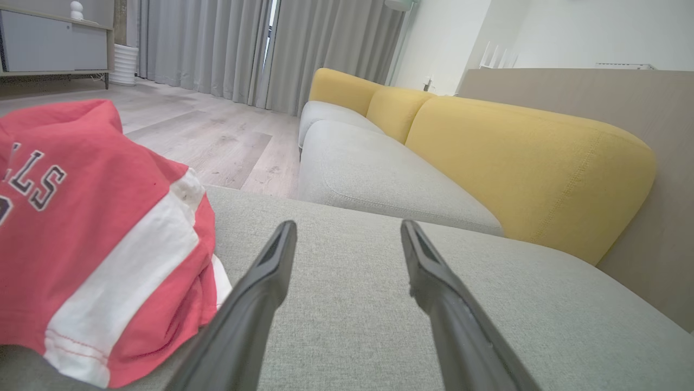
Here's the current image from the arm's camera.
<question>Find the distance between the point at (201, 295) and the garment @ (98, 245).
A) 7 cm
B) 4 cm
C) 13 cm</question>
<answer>A</answer>
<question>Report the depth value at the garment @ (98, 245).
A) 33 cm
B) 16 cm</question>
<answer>B</answer>
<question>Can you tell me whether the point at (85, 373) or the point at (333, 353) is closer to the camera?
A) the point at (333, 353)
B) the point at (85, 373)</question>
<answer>B</answer>
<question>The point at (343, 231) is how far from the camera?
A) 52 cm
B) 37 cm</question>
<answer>B</answer>
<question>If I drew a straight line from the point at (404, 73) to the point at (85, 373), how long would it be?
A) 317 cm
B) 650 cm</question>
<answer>A</answer>
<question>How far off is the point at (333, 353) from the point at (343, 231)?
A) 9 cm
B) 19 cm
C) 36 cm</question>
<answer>B</answer>
